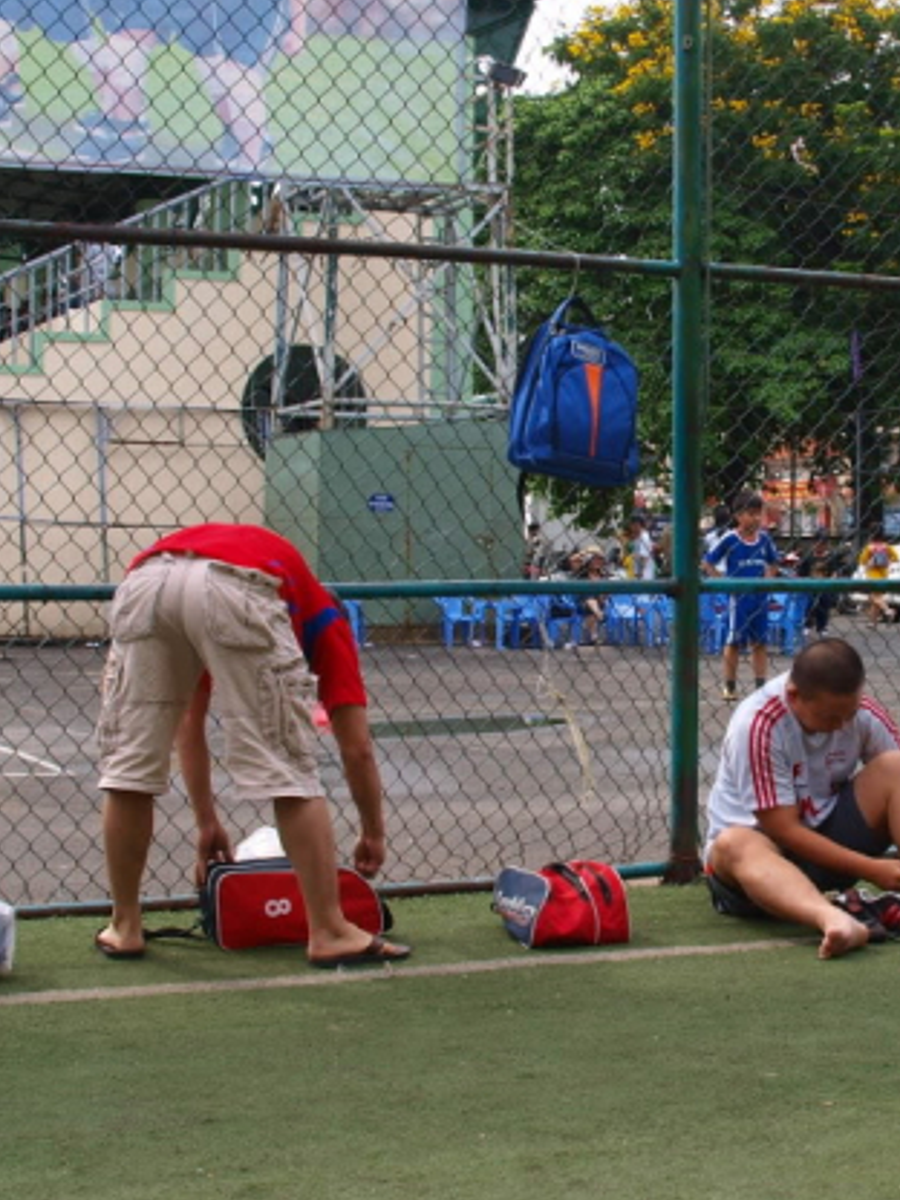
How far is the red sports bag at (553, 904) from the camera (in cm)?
546.1
